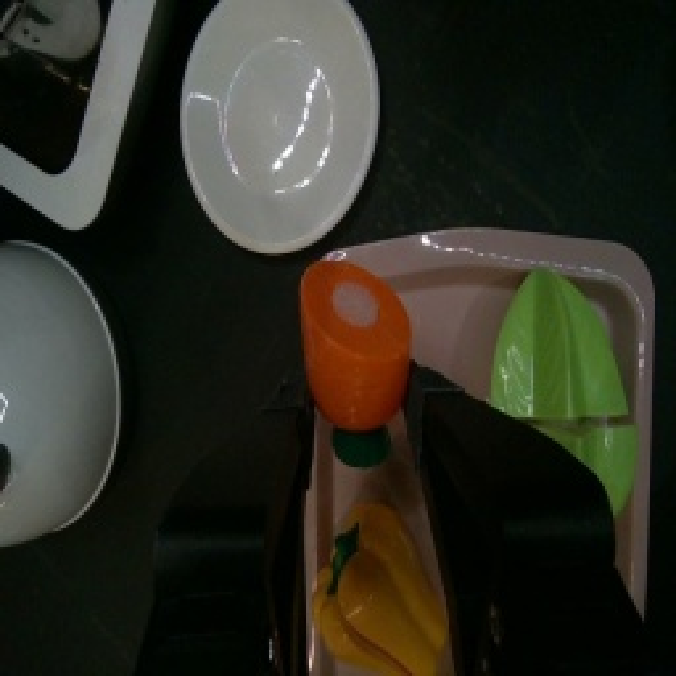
the point at (233, 104) depth from viewpoint: 0.20 meters
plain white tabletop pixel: No plain white tabletop in this image
pixel of the pale tray: (613, 260)
front-most of the point at (413, 487), the point at (85, 244): The point at (413, 487)
range the white plate at (278, 120) to the point at (561, 286): 0.14 meters
